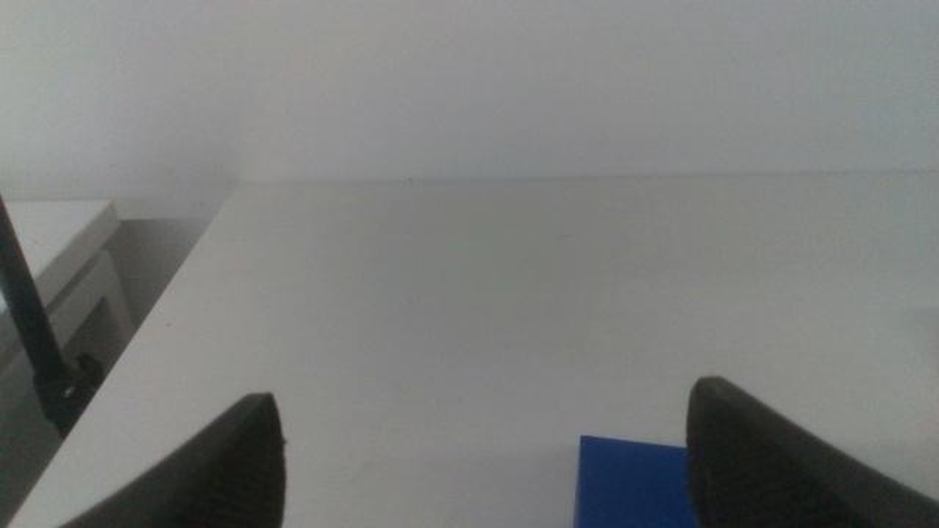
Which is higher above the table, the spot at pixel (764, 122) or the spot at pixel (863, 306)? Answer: The spot at pixel (764, 122)
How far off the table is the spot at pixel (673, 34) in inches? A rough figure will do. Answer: Roughly 5 inches
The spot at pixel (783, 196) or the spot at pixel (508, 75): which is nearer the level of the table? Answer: The spot at pixel (783, 196)
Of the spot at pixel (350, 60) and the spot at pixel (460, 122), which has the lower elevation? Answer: The spot at pixel (460, 122)
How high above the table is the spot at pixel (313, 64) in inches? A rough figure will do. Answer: Roughly 4 inches
